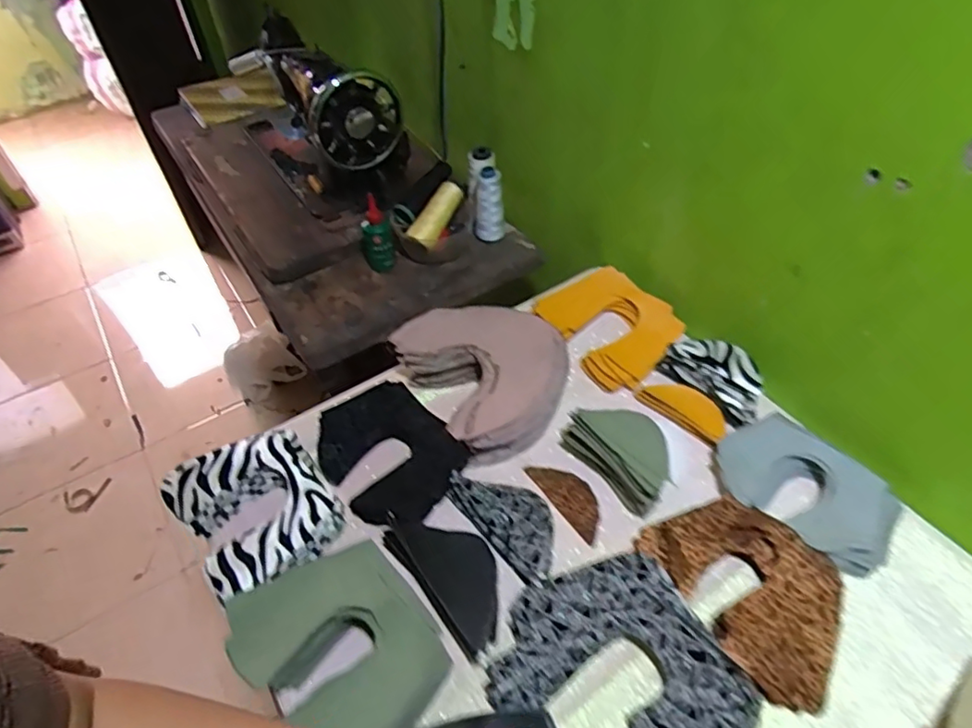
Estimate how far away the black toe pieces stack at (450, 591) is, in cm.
56.4
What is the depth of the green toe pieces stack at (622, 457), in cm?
63.8
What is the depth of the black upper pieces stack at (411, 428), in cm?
67.9
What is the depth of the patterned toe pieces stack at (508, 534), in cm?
62.1
